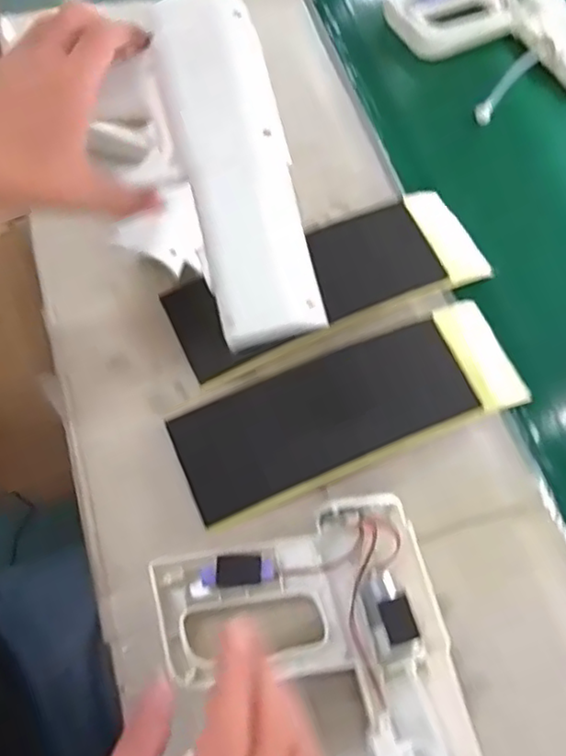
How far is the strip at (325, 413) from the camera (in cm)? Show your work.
Edges: (184, 475), (501, 345)
Actual span ≈ 27.2 cm
Span in pixels = √((501 - 184)² + (475 - 345)²) = 343 px
Focal length ≈ 640 px
Depth = focal length · actual span / span in pixels = 640 · 27.2 / 343 = 50.8 cm
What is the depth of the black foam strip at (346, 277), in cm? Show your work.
Edges: (179, 342), (466, 229)
Actual span ≈ 27.0 cm
Span in pixels = √((466 - 179)² + (342 - 229)²) = 308 px
Depth = focal length · actual span / span in pixels = 640 · 27.0 / 308 = 56.1 cm
